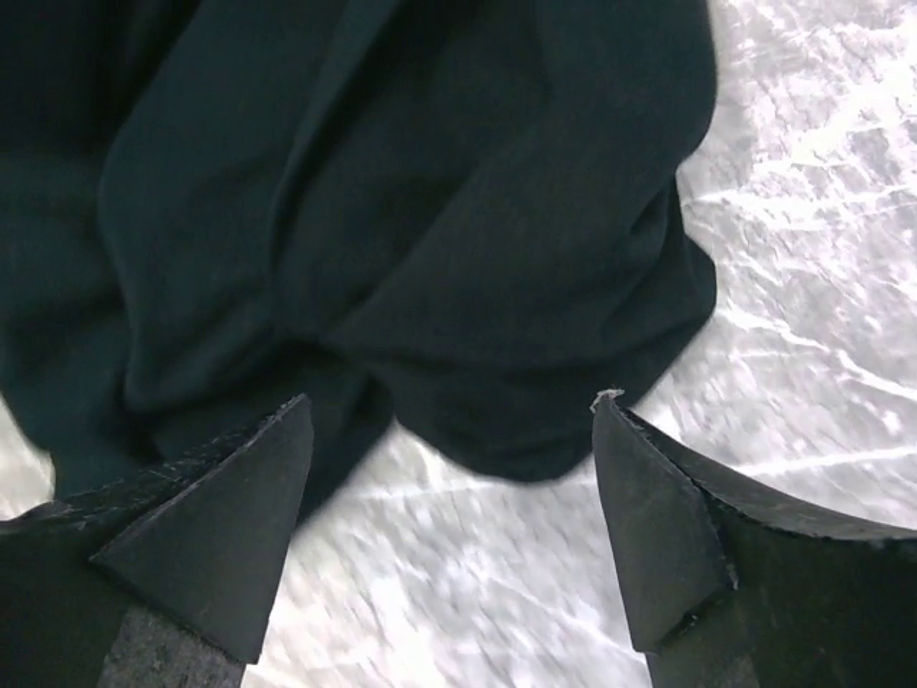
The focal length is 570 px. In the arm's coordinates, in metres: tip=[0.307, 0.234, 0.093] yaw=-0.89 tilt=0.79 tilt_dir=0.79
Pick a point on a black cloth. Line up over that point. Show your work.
Black cloth: at (526, 271)
Going straight down, the gripper lands at: (481, 368)
Error right in the picture ≈ 0.020 m
Error up in the picture ≈ 0.037 m
Picture right, in the arm's axes = (cos(yaw), sin(yaw)) = (cos(-0.89), sin(-0.89)) = (0.629, -0.777)
Picture up, in the arm's axes = (-sin(yaw), cos(yaw)) = (0.777, 0.629)
Move = error right × picture right + error up × picture up = 0.020 × (0.629, -0.777) + 0.037 × (0.777, 0.629) = (0.041, 0.008) m
Goal = tip + move = (0.307, 0.234) + (0.041, 0.008) = (0.348, 0.242) m
Distance to move = √(0.041² + 0.008²) = 0.042 m
Lined up to begin with (within 0.02 m)? 0.042 ≥ 0.02, so no
